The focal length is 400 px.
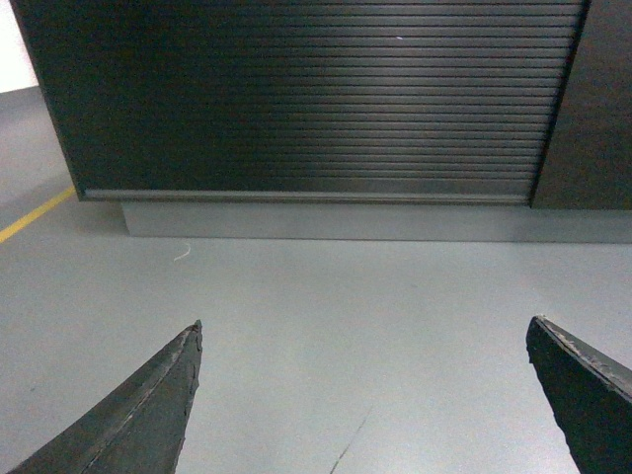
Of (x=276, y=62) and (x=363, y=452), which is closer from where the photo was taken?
(x=363, y=452)

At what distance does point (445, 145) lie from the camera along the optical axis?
107.0cm

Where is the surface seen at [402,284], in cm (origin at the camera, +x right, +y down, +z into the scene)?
(22.1, 11.3, 111.5)

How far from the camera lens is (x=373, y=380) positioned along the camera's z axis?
32.44 inches

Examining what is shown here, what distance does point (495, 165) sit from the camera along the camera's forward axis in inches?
42.84

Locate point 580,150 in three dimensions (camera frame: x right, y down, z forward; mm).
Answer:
(680, -251, 1047)

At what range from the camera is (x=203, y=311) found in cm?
101.8

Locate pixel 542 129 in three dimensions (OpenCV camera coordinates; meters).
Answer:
(0.573, -0.302, 1.035)

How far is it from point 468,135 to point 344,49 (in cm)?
39.4

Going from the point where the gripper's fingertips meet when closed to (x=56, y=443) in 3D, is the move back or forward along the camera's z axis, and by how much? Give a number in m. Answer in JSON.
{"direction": "back", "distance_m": 0.036}

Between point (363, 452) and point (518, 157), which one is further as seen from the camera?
point (518, 157)

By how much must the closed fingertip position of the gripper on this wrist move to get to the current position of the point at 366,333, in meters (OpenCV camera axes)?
(0.094, 0.188, 0.845)

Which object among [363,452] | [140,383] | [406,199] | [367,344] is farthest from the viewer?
[406,199]

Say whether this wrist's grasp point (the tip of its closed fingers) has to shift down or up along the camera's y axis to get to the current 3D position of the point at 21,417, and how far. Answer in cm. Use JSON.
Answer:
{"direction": "down", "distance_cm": 30.4}

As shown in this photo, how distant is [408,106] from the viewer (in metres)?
1.027

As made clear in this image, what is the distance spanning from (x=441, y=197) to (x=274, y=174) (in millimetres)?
487

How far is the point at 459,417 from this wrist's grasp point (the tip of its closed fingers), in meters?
0.756

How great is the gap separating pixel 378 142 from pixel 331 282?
1.343 feet

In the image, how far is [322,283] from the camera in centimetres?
112.1

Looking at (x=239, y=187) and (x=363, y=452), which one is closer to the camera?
(x=363, y=452)

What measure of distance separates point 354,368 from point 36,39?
3.708ft

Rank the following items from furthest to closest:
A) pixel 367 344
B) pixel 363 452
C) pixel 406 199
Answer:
pixel 406 199
pixel 367 344
pixel 363 452

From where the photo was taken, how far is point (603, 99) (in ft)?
3.218

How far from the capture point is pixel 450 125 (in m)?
1.045

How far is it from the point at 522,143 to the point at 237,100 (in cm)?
76.7

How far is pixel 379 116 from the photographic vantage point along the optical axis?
104.2cm

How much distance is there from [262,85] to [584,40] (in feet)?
2.540
